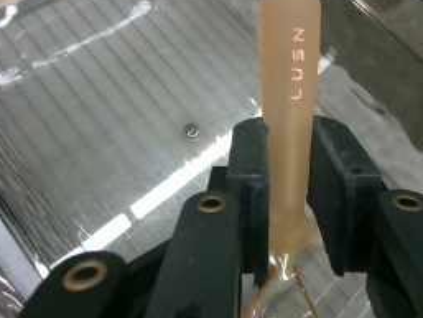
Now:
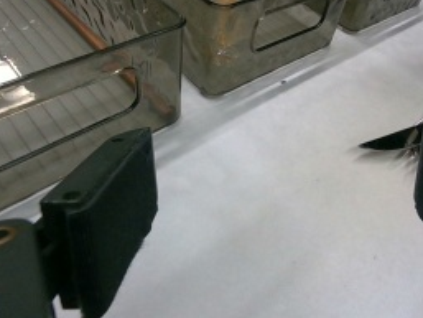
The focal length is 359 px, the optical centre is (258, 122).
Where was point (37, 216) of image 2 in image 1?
out of view
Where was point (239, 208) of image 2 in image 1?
out of view
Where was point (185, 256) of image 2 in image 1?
out of view
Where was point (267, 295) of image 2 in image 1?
out of view
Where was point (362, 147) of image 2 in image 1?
out of view
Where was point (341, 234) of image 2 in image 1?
out of view
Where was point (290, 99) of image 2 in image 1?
out of view
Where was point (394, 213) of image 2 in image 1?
out of view
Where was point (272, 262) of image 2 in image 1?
out of view
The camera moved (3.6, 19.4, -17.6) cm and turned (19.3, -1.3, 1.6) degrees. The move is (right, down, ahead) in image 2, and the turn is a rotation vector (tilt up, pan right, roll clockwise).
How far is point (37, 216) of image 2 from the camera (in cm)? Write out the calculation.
In image 1: out of view, so can't triangulate
Depth ≈ 18.3 cm
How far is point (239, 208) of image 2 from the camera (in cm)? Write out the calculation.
In image 1: out of view, so can't triangulate
Depth ≈ 20.8 cm
